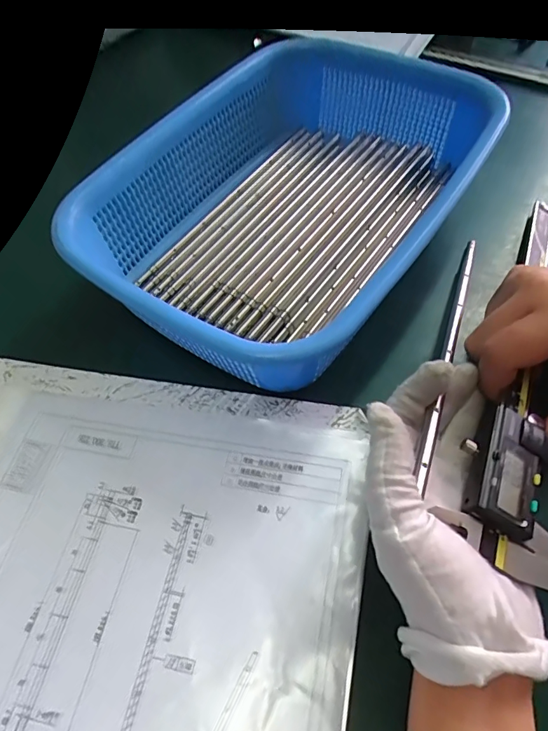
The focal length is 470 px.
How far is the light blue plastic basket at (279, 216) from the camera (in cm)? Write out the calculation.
Opposite edges: (434, 63), (206, 363)
True size ≈ 26.0 cm
Apparent size = √((434 − 206)² + (363 − 63)²) = 377 px
Distance from the camera = focal length × true size ÷ apparent size = 470 × 26.0 ÷ 377 = 32.4 cm
